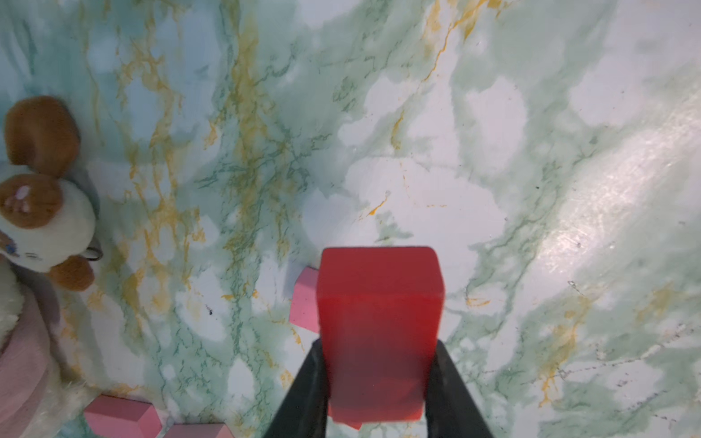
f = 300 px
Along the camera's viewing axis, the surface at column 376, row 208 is 15.9 cm out.
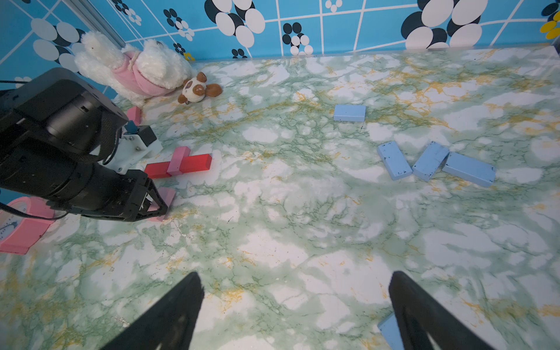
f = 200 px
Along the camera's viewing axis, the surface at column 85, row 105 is 20.6 cm out.
